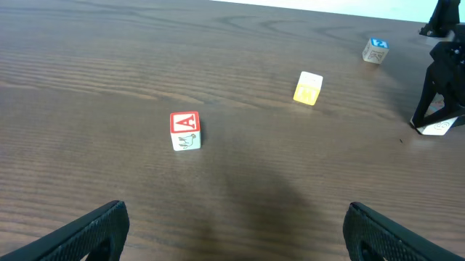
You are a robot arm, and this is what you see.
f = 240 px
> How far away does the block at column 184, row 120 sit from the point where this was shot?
25.0 cm
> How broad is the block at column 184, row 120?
3.0 cm
